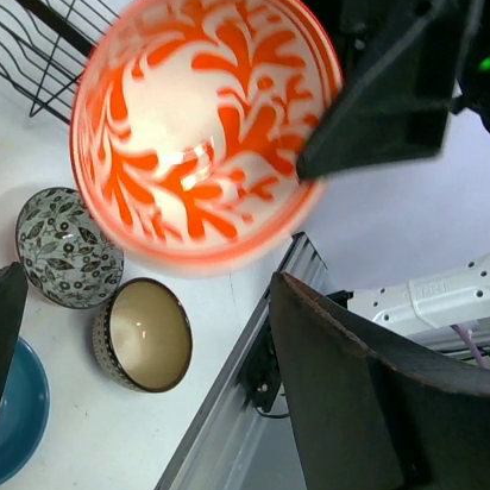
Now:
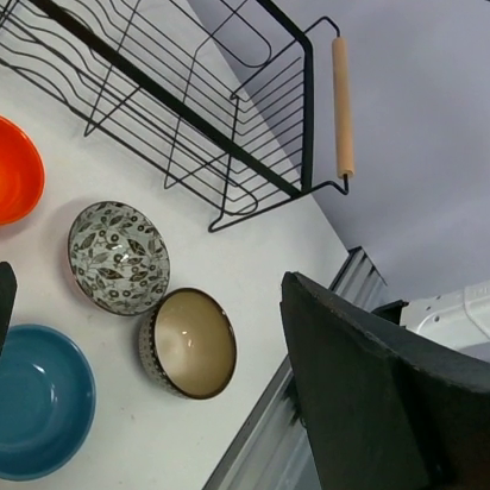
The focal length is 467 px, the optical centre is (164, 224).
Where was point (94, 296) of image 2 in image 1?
[44, 289]
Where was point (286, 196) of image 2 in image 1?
hidden
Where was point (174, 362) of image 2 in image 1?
[128, 354]
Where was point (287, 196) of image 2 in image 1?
hidden
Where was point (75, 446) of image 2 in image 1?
[28, 452]
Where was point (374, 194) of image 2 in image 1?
hidden
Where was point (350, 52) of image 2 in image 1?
hidden
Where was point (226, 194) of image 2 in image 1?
hidden
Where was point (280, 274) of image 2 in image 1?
[230, 260]
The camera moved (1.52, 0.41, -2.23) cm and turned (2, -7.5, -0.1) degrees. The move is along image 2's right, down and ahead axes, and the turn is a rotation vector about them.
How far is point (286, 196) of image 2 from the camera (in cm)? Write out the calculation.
In image 1: hidden, so can't triangulate
Estimated depth ≈ 77.5 cm
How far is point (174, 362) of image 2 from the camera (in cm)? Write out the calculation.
In image 1: (128, 354)
Lens distortion: small
Without the rotation = (128, 354) rotated by (-2, 7.5, 0.1) degrees = (189, 372)
Disparity in x = 189 - 174 = 15 px
Pixels from centre = 189 - 164 = 25 px
Depth = (focal length * move right - pixels from centre * move ahead) / disparity = (467 * 1.52 - 25 * (-2.23)) / 15 = (709.84 - (-55.75)) / 15 = 765.59 / 15 = 51.0 cm
